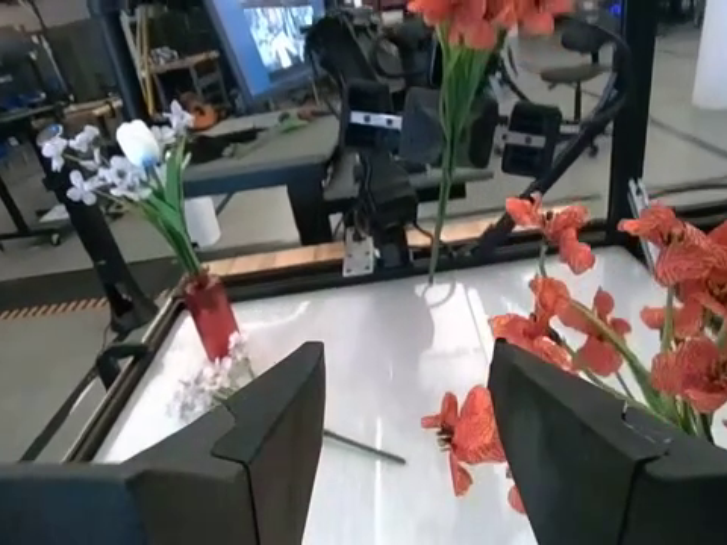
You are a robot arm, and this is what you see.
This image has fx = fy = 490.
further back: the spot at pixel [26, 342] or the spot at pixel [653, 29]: The spot at pixel [26, 342].
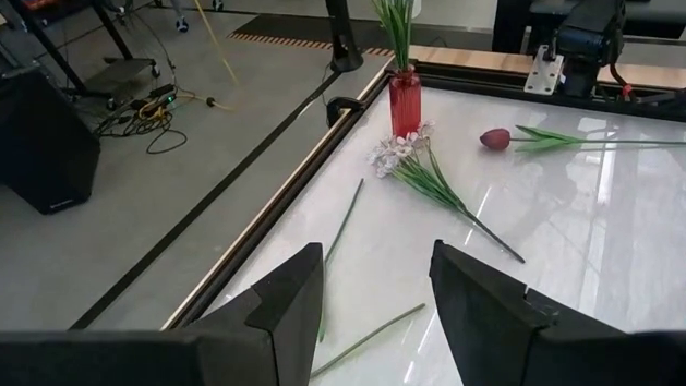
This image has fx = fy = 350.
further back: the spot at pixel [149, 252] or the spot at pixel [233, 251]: The spot at pixel [149, 252].
